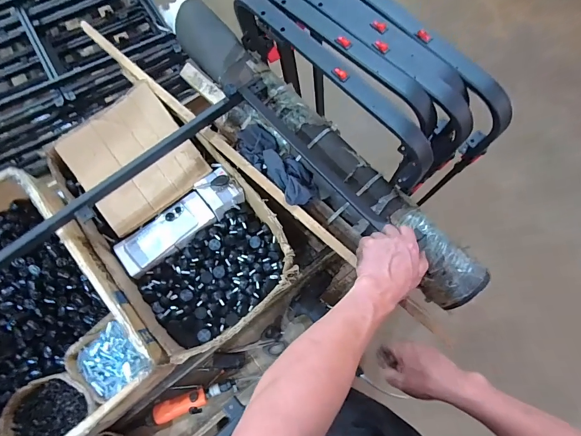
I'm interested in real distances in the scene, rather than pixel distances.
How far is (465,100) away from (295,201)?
0.330 m

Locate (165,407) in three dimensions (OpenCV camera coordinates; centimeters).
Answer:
(-27.3, 41.5, 68.9)

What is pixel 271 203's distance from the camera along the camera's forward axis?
2.316ft

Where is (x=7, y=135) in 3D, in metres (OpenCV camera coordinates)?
(-1.160, -0.334, 1.319)

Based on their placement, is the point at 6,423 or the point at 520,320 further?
the point at 520,320

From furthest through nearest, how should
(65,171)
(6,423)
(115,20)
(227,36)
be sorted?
(115,20) > (227,36) > (65,171) > (6,423)

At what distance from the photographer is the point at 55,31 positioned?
153.5 centimetres

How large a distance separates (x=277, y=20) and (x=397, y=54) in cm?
21.4

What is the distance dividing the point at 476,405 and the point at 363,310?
0.204 m

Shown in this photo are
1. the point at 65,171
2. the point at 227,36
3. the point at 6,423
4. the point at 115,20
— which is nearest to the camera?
the point at 6,423

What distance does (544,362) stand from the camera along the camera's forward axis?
1314mm

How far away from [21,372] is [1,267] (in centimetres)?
21.9

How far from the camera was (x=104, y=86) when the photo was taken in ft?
4.439

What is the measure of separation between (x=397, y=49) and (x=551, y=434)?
0.582 m

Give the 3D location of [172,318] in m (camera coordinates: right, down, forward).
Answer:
(-0.256, 0.218, 0.692)

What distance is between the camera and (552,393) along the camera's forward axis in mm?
1288

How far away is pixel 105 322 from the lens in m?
0.653

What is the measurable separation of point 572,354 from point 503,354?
25.8 cm

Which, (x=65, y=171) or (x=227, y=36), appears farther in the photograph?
(x=227, y=36)

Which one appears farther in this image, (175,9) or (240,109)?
(175,9)

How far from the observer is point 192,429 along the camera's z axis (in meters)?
0.708

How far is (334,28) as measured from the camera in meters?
0.578

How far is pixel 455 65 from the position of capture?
0.559 metres
